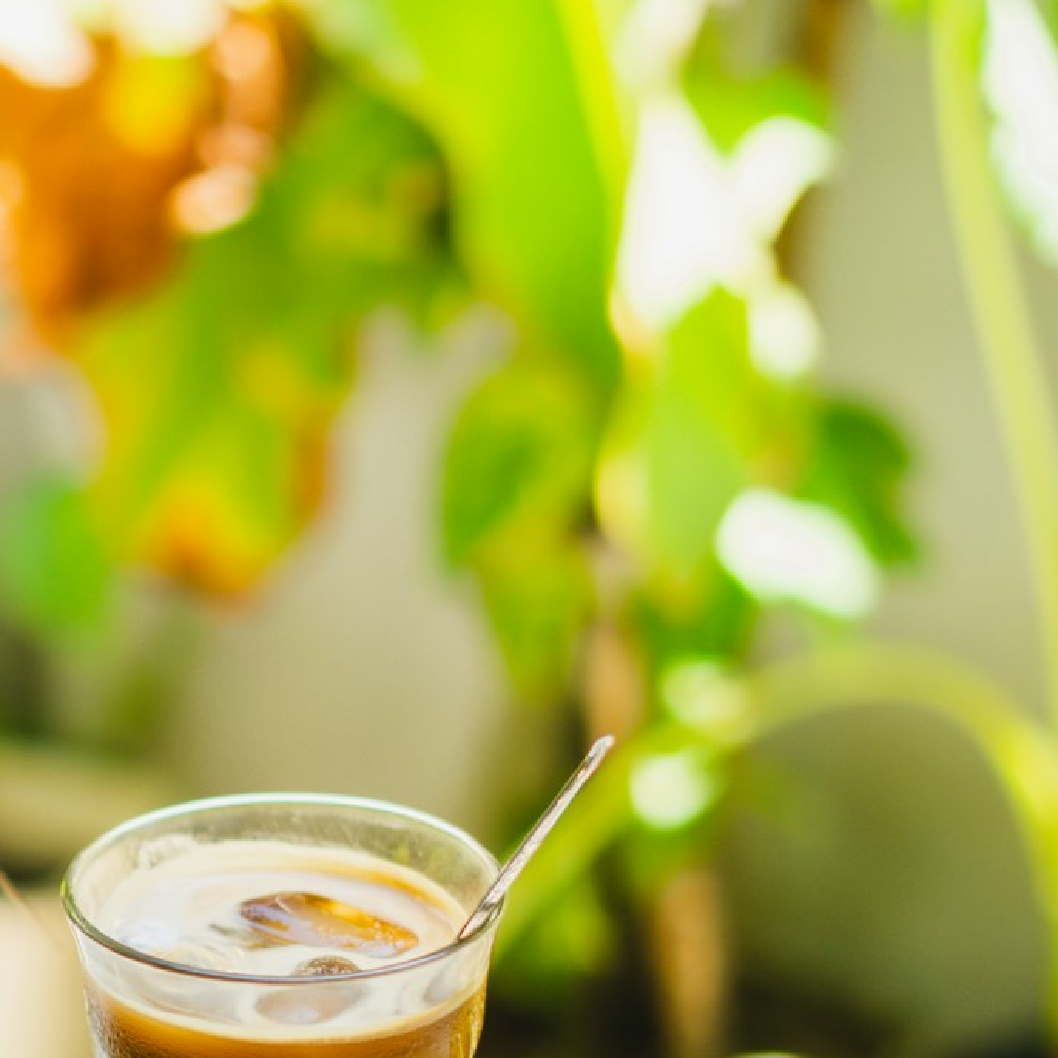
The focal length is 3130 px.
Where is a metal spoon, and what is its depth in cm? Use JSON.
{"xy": [532, 841], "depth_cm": 61.0}
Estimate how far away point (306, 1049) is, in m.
0.600
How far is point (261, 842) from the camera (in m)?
0.682
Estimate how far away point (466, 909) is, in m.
0.649
